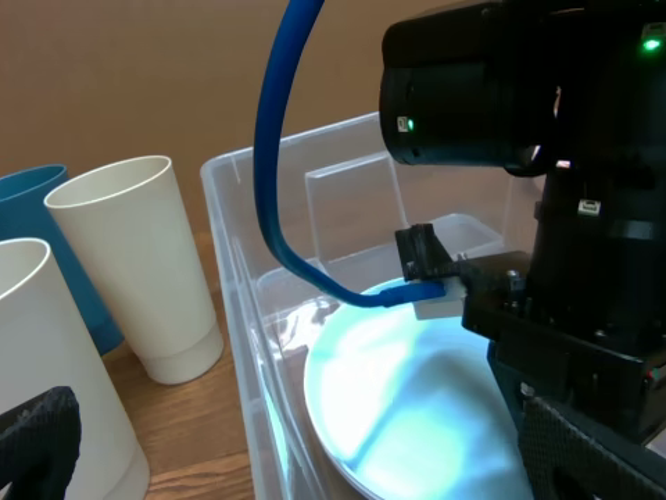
What's the forward offset of the plate near (415, 396) from the fingertips along the tool axis?
6 inches or so.

The plate near (415, 396), left or right of the fingertips, and how much?
That's 3 inches right.

